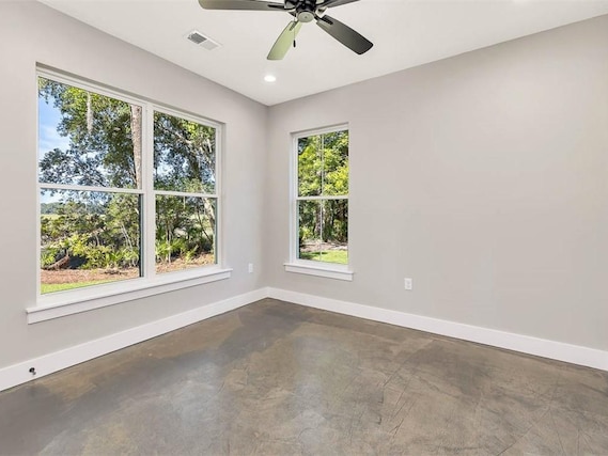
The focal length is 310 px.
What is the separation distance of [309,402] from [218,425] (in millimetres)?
574

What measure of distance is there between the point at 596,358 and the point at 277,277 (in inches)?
132

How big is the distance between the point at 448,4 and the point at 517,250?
6.88 feet

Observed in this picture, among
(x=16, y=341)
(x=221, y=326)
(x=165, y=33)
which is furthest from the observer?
(x=221, y=326)

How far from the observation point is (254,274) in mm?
4298

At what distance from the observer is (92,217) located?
2.72 m

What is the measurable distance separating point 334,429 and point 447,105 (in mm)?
3004

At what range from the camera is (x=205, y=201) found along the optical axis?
12.3 ft

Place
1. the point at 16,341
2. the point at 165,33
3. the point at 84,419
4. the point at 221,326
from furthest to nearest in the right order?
the point at 221,326 → the point at 165,33 → the point at 16,341 → the point at 84,419

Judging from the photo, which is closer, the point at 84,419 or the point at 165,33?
the point at 84,419

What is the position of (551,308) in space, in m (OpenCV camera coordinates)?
(2.12, 0.69, 2.64)

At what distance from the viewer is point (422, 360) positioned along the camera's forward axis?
258 centimetres

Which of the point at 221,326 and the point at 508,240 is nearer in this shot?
the point at 508,240

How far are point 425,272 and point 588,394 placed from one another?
4.80 feet

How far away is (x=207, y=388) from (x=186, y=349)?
2.39 ft

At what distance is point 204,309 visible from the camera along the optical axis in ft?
11.7

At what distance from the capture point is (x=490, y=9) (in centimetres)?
233

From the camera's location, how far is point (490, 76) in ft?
9.36

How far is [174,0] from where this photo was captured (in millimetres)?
2231

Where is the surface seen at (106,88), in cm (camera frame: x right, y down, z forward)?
(-178, -126, 274)

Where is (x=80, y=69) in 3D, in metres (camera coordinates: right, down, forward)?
(-1.83, -1.30, 2.49)

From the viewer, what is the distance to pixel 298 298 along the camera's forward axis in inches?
164

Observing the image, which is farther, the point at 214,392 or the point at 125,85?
the point at 125,85
